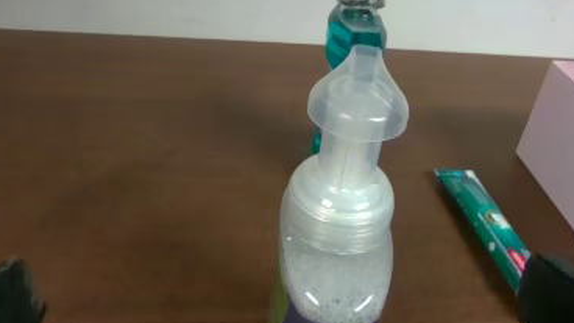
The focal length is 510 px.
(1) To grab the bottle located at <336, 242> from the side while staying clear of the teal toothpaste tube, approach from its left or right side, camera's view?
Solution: Left.
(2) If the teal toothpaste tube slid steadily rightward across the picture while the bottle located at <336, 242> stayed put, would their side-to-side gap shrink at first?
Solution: No.
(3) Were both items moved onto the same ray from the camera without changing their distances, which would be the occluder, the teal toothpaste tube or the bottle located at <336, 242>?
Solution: The bottle.
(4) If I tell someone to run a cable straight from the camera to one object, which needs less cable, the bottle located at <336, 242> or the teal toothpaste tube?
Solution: The bottle.
